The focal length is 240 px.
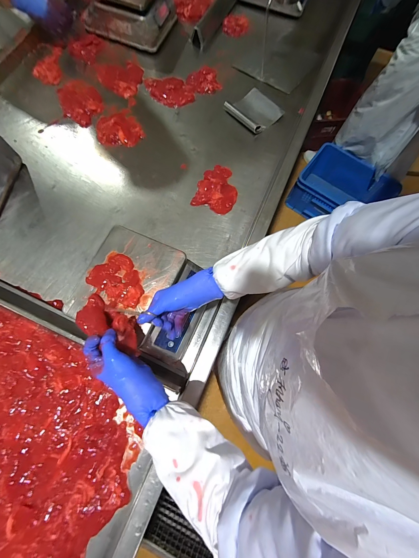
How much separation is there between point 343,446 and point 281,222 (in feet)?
4.776

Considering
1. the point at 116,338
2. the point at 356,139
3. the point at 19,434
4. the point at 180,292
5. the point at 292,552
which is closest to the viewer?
the point at 292,552

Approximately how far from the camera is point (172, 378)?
546mm

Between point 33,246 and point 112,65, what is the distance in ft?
2.300

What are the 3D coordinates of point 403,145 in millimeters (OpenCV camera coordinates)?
(1048, -717, 1294)

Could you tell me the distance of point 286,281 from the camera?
427 mm

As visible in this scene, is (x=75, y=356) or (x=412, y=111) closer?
(x=75, y=356)

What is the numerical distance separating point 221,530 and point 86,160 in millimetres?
900

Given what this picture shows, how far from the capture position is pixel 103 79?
2.707ft

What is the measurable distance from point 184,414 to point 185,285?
0.203 meters

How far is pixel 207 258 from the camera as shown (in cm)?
65.9

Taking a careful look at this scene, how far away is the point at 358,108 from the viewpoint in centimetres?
128.4

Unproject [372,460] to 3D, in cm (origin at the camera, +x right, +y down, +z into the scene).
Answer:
(8.9, 9.9, 13.0)

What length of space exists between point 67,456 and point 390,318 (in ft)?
2.074

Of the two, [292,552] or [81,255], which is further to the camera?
[81,255]

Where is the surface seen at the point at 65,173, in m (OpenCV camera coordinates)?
(-0.439, -0.321, 0.734)

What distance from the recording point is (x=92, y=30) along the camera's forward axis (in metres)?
0.871

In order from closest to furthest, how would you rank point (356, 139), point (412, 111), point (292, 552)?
point (292, 552) → point (412, 111) → point (356, 139)

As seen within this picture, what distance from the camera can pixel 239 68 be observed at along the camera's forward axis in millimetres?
878

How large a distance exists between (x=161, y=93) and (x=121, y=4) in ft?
0.931

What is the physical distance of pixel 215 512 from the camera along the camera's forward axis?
28.0cm

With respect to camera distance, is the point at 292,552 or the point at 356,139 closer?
the point at 292,552

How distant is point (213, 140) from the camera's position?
769mm
